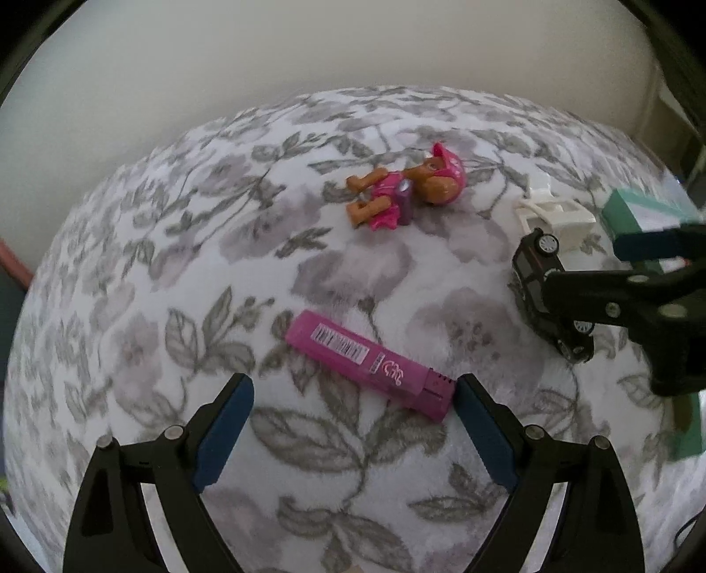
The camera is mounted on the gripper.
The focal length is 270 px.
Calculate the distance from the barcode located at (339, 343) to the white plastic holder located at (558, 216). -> 5.7 inches.
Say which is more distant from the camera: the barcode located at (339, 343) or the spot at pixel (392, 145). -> The spot at pixel (392, 145).
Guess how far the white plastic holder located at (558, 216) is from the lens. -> 4.7 inches.
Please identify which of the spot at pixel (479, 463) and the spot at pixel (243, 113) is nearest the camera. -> The spot at pixel (479, 463).
